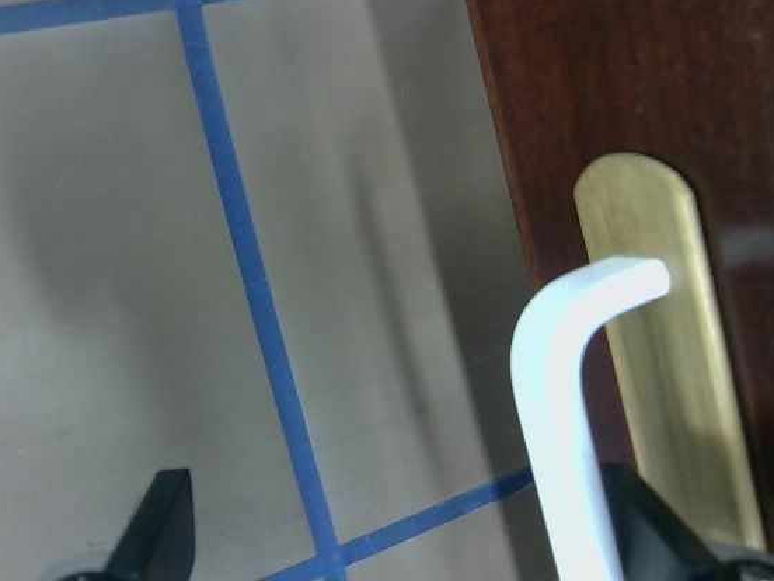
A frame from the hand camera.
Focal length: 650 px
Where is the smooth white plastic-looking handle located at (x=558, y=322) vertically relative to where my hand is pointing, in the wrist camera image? Shift 0.044 m up to line up.
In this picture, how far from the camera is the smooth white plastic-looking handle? 0.137 m.
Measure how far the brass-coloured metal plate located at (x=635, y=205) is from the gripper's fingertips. I estimate 0.089 m.
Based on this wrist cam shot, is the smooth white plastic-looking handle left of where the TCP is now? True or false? false
